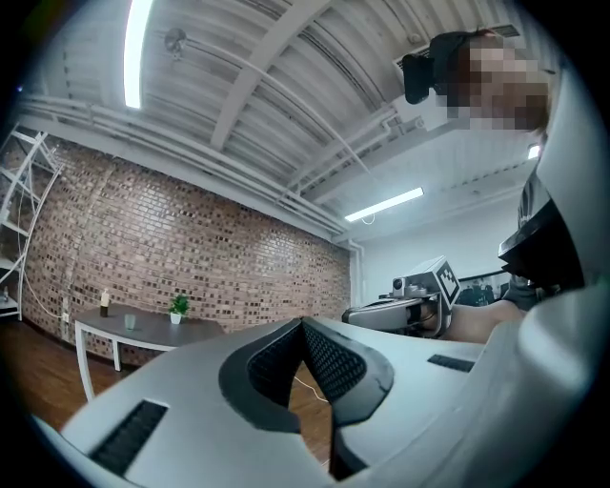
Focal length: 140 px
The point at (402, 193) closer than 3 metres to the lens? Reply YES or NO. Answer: YES
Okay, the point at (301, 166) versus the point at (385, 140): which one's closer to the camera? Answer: the point at (385, 140)
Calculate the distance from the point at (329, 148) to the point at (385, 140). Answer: 0.76 metres
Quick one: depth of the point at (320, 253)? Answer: 2.99 metres
